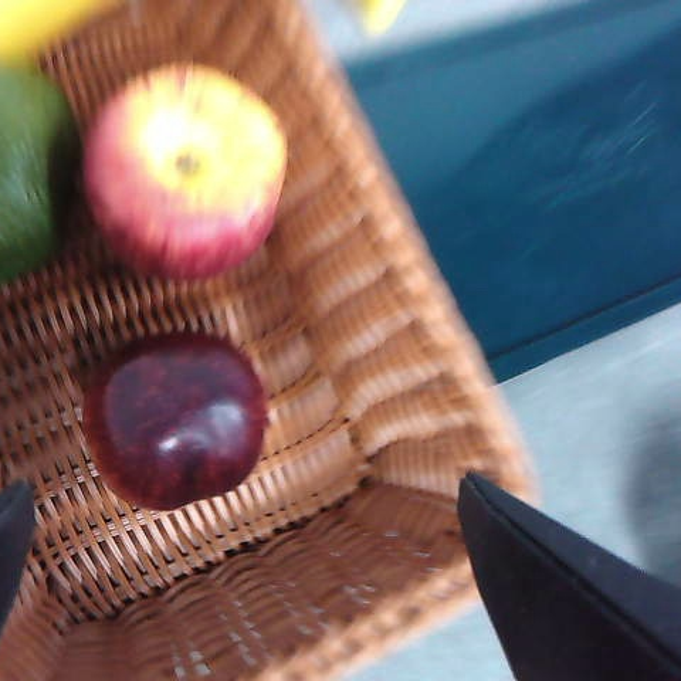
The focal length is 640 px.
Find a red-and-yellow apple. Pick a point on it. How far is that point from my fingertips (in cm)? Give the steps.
Where the fingertips would meet: pixel (254, 496), depth ≈ 12.3 cm
Red-and-yellow apple: pixel (186, 148), depth ≈ 20.8 cm
Ahead = object depth - fingertip depth = 20.8 - 12.3 = 8.5 cm
Right of the fingertips ≈ -2.1 cm
Down from the fingertips ≈ -9.2 cm
Total distance = √(ahead² + right² + down²) = √(8.5² + (-2.1)² + (-9.2)²) = 12.7 cm
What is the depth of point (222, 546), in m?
0.246
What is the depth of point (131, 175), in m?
0.204
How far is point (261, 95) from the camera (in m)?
0.255
